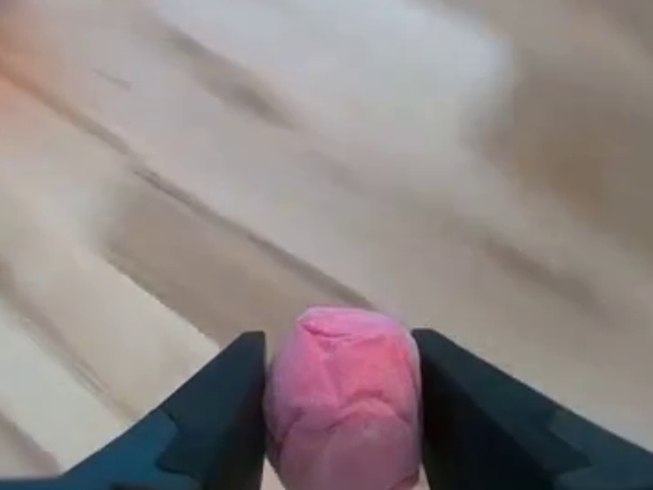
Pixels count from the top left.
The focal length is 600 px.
quick check: the pink fruit near (346, 411) or point (98, 210) closer to cam? The pink fruit near (346, 411)
How far does point (624, 339) lie from the point of view of this shot? Around 6.8 in
For this photo, is point (595, 161) or point (142, 282) closer to the camera? Point (595, 161)
Estimate the real-world distance between point (460, 113) and point (127, 343). Around 5.7 in
Tell me the distance from the camera to point (146, 126). Around 8.5 in
Am I right that point (460, 113) is closer to the camera than point (127, 343), or not? Yes or no? Yes
